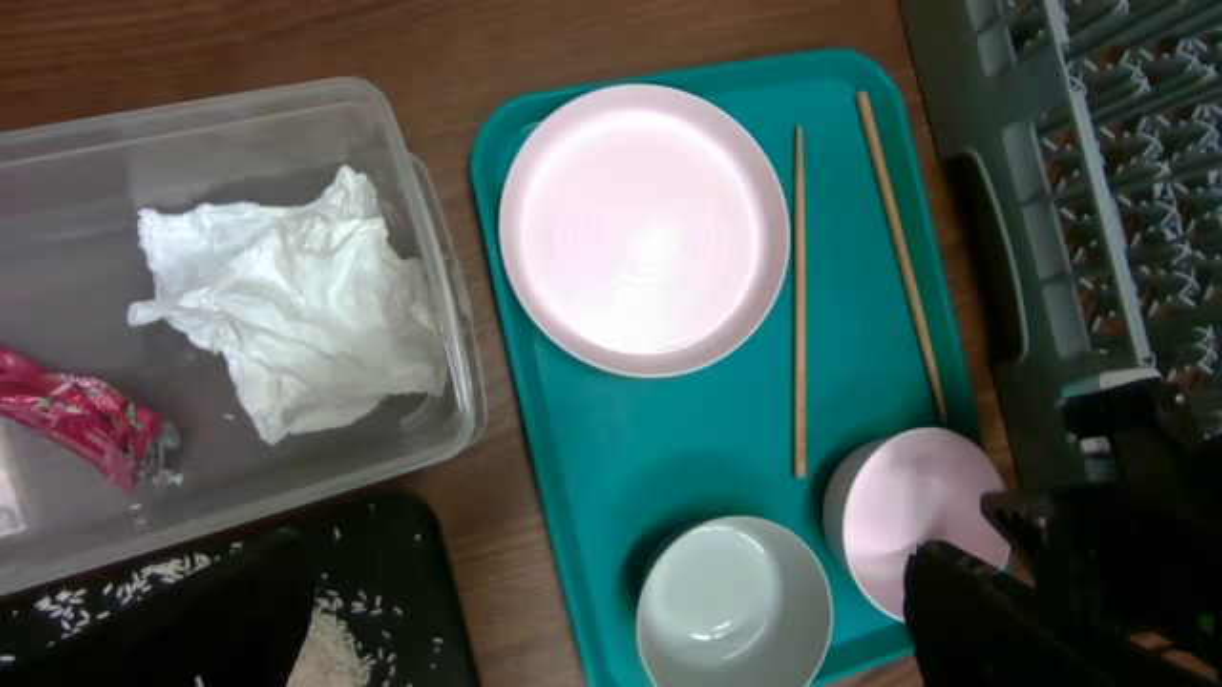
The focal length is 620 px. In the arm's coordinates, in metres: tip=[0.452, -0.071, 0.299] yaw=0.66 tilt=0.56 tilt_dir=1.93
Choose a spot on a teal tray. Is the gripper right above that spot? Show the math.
Teal tray: pixel (659, 451)
Where the gripper would land: (522, 435)
Offset right in the image ≈ 0.089 m
Offset up in the image ≈ -0.011 m
Image right, in the arm's axes = (cos(yaw), sin(yaw)) = (cos(0.66), sin(0.66)) = (0.790, 0.613)
Image up, in the arm's axes = (-sin(yaw), cos(yaw)) = (-0.613, 0.790)
Move = offset right × image right + offset up × image up = 0.089 × (0.790, 0.613) + (-0.011) × (-0.613, 0.790) = (0.077, 0.046) m
Goal = tip + move = (0.452, -0.071) + (0.077, 0.046) = (0.529, -0.025) m
Length of the move = √(0.077² + 0.046²) = 0.090 m
Lined up (within 0.02 m)? 0.090 ≥ 0.02, so no
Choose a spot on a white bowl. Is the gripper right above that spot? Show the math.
White bowl: pixel (736, 594)
Where the gripper would land: (522, 435)
Offset right in the image ≈ 0.139 m
Offset up in the image ≈ -0.103 m
Image right, in the arm's axes = (cos(yaw), sin(yaw)) = (cos(0.66), sin(0.66)) = (0.790, 0.613)
Image up, in the arm's axes = (-sin(yaw), cos(yaw)) = (-0.613, 0.790)
Move = offset right × image right + offset up × image up = 0.139 × (0.790, 0.613) + (-0.103) × (-0.613, 0.790) = (0.173, 0.004) m
Goal = tip + move = (0.452, -0.071) + (0.173, 0.004) = (0.625, -0.067) m
Length of the move = √(0.173² + 0.004²) = 0.173 m
Lined up (within 0.02 m)? 0.173 ≥ 0.02, so no
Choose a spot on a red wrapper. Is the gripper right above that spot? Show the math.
Red wrapper: pixel (69, 407)
Where the gripper would land: (522, 435)
Offset right in the image ≈ -0.238 m
Offset up in the image ≈ 0.016 m
Image right, in the arm's axes = (cos(yaw), sin(yaw)) = (cos(0.66), sin(0.66)) = (0.790, 0.613)
Image up, in the arm's axes = (-sin(yaw), cos(yaw)) = (-0.613, 0.790)
Move = offset right × image right + offset up × image up = -0.238 × (0.790, 0.613) + 0.016 × (-0.613, 0.790) = (-0.198, -0.133) m
Goal = tip + move = (0.452, -0.071) + (-0.198, -0.133) = (0.254, -0.204) m
Length of the move = √((-0.198)² + (-0.133)²) = 0.239 m
Lined up (within 0.02 m)? 0.239 ≥ 0.02, so no
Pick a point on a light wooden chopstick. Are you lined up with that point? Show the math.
Light wooden chopstick: pixel (863, 96)
Where the gripper would land: (522, 435)
Offset right in the image ≈ 0.237 m
Offset up in the image ≈ 0.240 m
Image right, in the arm's axes = (cos(yaw), sin(yaw)) = (cos(0.66), sin(0.66)) = (0.790, 0.613)
Image up, in the arm's axes = (-sin(yaw), cos(yaw)) = (-0.613, 0.790)
Move = offset right × image right + offset up × image up = 0.237 × (0.790, 0.613) + 0.240 × (-0.613, 0.790) = (0.040, 0.335) m
Goal = tip + move = (0.452, -0.071) + (0.040, 0.335) = (0.492, 0.264) m
Length of the move = √(0.040² + 0.335²) = 0.337 m
Lined up (within 0.02 m)? 0.337 ≥ 0.02, so no
